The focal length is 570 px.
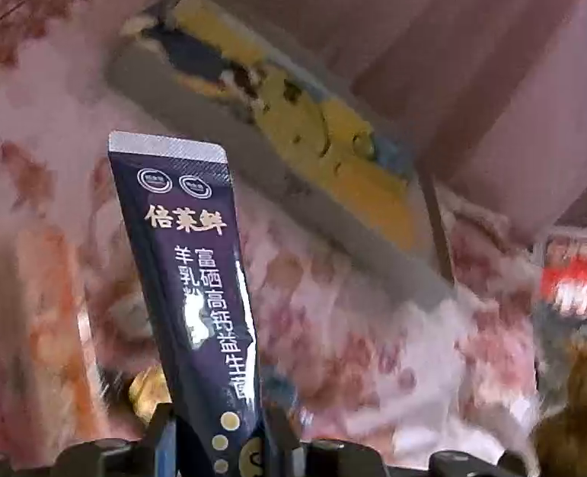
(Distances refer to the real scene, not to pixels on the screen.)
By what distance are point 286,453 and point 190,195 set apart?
8.2cm

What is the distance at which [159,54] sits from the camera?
38.7 centimetres

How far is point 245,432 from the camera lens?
5.32 inches

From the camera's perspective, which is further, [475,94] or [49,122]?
[475,94]

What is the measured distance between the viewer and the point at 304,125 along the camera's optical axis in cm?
58.2

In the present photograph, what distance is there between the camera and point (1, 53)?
326mm

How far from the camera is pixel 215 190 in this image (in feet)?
0.550

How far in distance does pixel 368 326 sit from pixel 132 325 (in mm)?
224

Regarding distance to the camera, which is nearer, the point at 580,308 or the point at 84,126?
the point at 580,308

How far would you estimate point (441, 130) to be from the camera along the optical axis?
771mm

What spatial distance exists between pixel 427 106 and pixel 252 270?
1.563ft

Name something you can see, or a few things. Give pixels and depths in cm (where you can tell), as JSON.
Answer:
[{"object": "dark sachet", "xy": [198, 320], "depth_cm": 14.4}, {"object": "box", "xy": [278, 137]}]

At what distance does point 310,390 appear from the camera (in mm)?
443

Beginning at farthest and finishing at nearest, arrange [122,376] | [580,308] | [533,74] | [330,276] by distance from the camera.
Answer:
1. [533,74]
2. [330,276]
3. [122,376]
4. [580,308]

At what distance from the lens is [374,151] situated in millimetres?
658

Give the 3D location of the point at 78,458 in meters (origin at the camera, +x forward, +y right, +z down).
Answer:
(0.088, -0.037, 0.038)

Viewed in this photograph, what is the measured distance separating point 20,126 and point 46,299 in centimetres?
12.1

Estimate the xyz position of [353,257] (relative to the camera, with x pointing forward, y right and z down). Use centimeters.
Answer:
(49.0, 5.2, 1.6)
